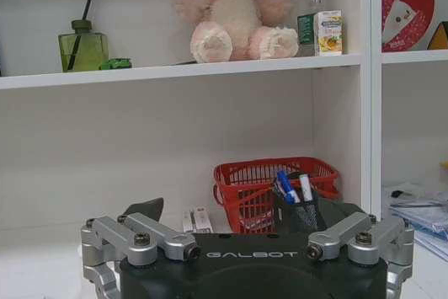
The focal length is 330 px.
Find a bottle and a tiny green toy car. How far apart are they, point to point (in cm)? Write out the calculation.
Bottle: pixel (312, 2), depth ≈ 63.3 cm
Tiny green toy car: pixel (119, 62), depth ≈ 59.5 cm
Offset across the image ≈ 37.7 cm
Depth offset = 63.3 - 59.5 = 3.8 cm
Total distance = √(offset across the image² + depth offset²) = √(37.7² + 3.8²) = 37.9 cm
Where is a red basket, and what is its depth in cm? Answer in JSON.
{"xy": [242, 189], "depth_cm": 62.6}
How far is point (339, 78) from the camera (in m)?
0.649
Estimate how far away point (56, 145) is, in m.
0.766
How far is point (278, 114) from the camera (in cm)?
80.5
